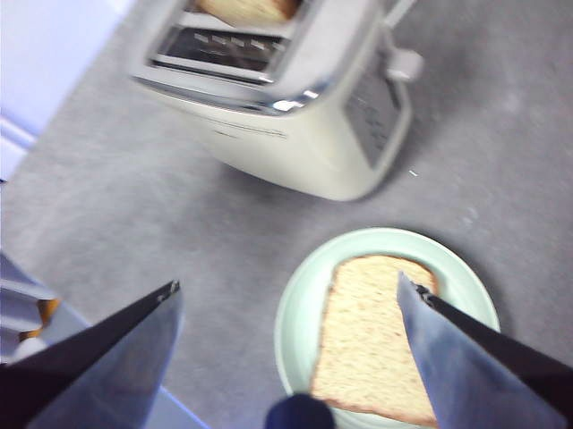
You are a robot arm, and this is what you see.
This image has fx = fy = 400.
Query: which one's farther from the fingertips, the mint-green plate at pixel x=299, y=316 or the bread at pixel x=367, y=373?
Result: mint-green plate
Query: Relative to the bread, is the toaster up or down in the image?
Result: up
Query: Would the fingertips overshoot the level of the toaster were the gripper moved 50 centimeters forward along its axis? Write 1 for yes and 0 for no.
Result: 1
